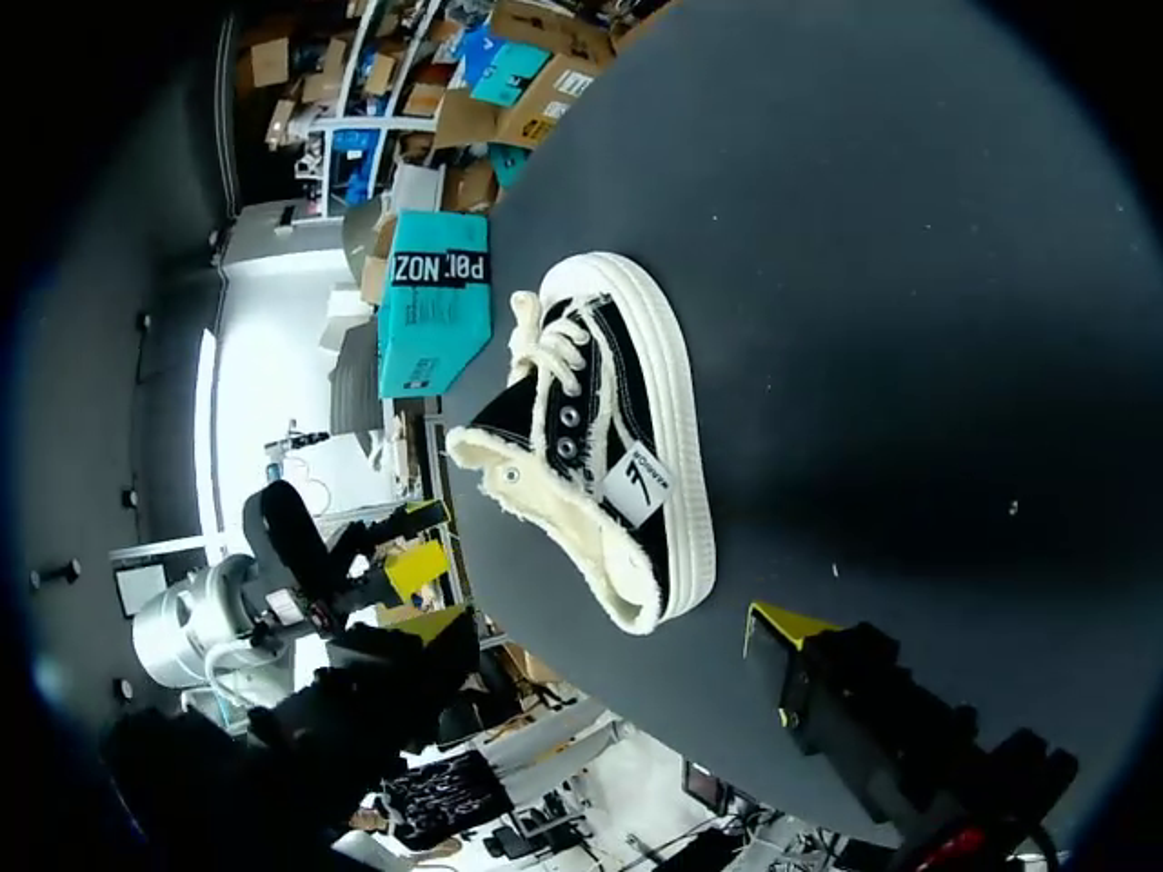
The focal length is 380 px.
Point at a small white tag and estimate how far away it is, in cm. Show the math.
Position in the image: (636, 482)
Edges: (614, 508), (660, 462)
Apparent size = √((660 − 614)² + (508 − 462)²) = 65 px
Real size ≈ 3.7 cm
Distance from the camera = focal length × real size / apparent size = 380 × 3.7 / 65 = 21.6 cm
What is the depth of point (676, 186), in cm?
20.8
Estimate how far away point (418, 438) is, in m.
1.379
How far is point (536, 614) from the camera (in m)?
0.482
